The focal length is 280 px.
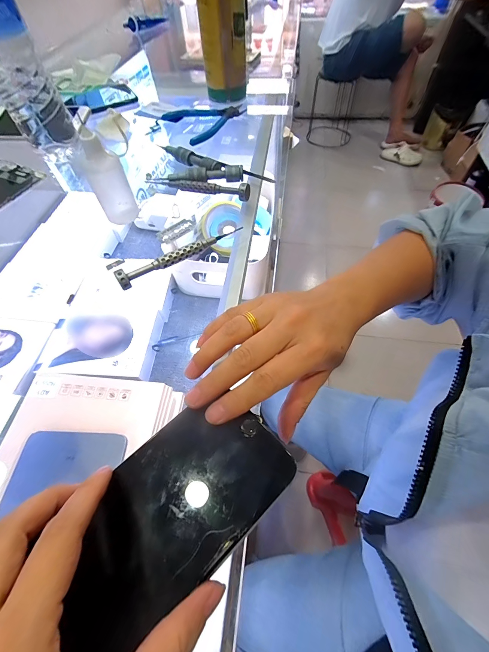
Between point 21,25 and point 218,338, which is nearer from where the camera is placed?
point 218,338

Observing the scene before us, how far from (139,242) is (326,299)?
1.950 ft

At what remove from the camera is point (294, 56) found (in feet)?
5.773

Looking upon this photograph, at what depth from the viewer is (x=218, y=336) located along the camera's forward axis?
0.185 m

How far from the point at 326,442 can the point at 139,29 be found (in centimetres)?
107.7

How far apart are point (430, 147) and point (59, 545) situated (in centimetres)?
270.6

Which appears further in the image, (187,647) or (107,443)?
(107,443)

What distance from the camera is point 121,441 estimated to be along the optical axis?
0.360 meters

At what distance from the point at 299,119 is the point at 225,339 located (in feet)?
8.733

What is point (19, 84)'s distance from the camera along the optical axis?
30.5cm

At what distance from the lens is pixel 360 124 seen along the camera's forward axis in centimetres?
214.5

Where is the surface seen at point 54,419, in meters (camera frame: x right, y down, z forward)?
(-0.263, 0.128, 0.381)

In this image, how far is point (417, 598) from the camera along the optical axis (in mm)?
162

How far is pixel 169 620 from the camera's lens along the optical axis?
11.9 cm

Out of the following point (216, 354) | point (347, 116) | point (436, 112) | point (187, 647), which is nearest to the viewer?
point (187, 647)

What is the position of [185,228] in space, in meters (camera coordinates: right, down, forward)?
(-0.062, -0.102, 0.287)

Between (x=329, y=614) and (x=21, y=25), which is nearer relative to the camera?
(x=21, y=25)

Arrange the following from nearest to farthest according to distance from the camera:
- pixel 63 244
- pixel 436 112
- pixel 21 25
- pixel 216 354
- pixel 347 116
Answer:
1. pixel 216 354
2. pixel 21 25
3. pixel 63 244
4. pixel 436 112
5. pixel 347 116

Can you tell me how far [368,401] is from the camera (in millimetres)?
550

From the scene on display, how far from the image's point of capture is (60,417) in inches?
15.01

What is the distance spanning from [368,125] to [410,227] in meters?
2.494

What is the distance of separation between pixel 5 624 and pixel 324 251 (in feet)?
5.272

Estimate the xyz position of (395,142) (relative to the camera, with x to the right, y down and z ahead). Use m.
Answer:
(1.046, -1.272, 1.915)
